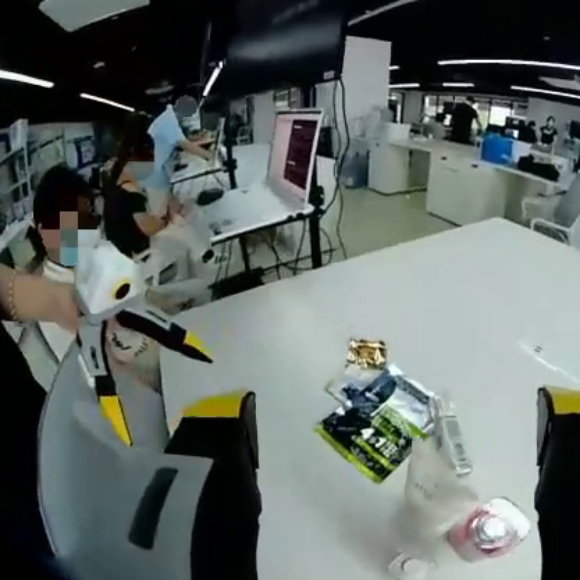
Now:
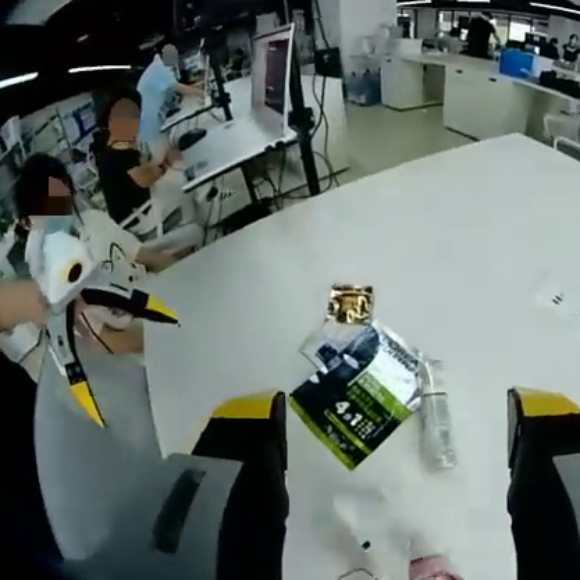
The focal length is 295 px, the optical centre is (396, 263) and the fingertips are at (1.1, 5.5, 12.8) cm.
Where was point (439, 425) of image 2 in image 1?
[452, 439]
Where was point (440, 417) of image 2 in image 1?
[452, 434]
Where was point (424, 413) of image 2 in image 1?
[439, 433]
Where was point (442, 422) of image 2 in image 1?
[455, 437]
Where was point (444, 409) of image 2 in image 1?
[456, 428]
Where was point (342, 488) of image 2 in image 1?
[372, 497]
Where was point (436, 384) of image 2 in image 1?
[446, 410]
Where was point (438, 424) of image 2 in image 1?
[452, 439]
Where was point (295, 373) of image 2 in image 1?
[322, 407]
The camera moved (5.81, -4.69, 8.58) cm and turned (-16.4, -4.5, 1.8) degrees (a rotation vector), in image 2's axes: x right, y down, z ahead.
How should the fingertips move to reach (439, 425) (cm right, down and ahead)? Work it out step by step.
Same point in image 1: (452, 439)
Lens distortion: too large to triangulate
Depth by eye ≈ 26.2 cm
Right of the camera ≈ 4.3 cm
Down from the camera ≈ 16.3 cm
From the fingertips = (right, down, depth) - fingertips = (4.3, 16.3, 26.2) - (1.1, 5.5, 12.8) = (3.2, 10.8, 13.4) cm
Would closing now pinch that exact spot? no
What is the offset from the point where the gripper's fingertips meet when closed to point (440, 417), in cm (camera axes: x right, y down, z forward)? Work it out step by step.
Same point in image 1: (452, 434)
Lens distortion: too large to triangulate
Depth by eye ≈ 26.7 cm
Right of the camera ≈ 4.4 cm
Down from the camera ≈ 15.6 cm
From the fingertips = (right, down, depth) - fingertips = (4.4, 15.6, 26.7) - (1.1, 5.5, 12.8) = (3.3, 10.1, 13.9) cm
Would closing now pinch that exact spot? no
